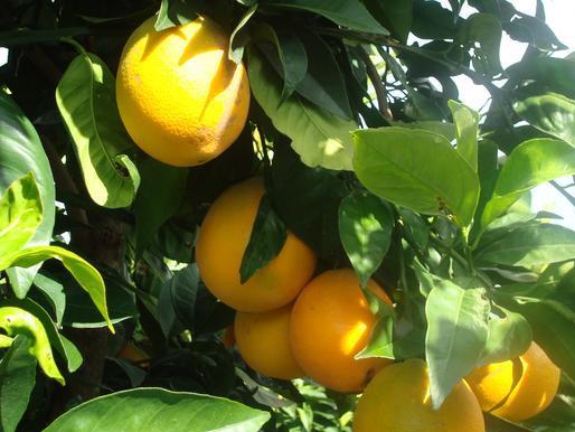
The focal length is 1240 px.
Find the true width of the orange at (181, 92). Don't use digits.
eight centimetres
What's the 3D distance the twig at (376, 84) to the orange at (181, 92)? Don't use digits.
eighteen centimetres
